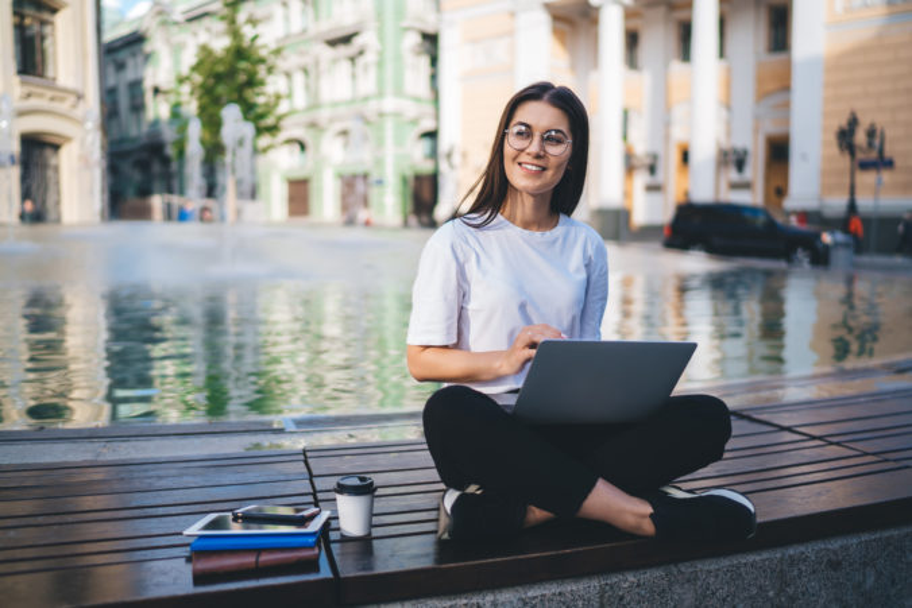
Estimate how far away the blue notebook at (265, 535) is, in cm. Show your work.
Edge pixels: (183, 532), (323, 527)
Physical size parallel to the image plane ~ 31.4 cm
Size in pixels = sqrt((323 - 183)**2 + (532 - 527)**2) = 140 px
Focal length ~ 930 px
Distance from the camera = focal length * physical size / size in pixels = 930 * 31.4 / 140 = 208.6 cm
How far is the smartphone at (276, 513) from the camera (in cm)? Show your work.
Edge pixels: (231, 513), (316, 516)
Physical size parallel to the image plane ~ 20.0 cm
Size in pixels = sqrt((316 - 231)**2 + (516 - 513)**2) = 85 px
Distance from the camera = focal length * physical size / size in pixels = 930 * 20.0 / 85 = 218.8 cm
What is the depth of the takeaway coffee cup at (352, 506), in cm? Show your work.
Edge pixels: (354, 474), (354, 538)
Physical size parallel to the image plane ~ 15.3 cm
Size in pixels = 538 - 474 = 64 px
Distance from the camera = focal length * physical size / size in pixels = 930 * 15.3 / 64 = 222.3 cm
